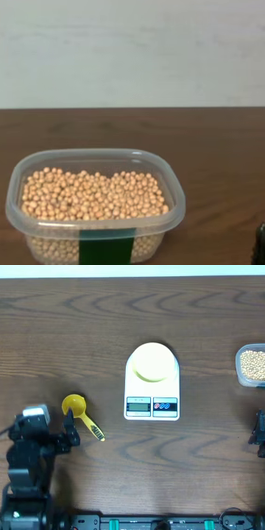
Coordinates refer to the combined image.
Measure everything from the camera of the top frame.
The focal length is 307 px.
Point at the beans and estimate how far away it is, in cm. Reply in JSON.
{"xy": [93, 193], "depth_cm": 30.2}
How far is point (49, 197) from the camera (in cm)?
29.0
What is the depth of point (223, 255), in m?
0.310
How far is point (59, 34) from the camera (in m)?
0.533
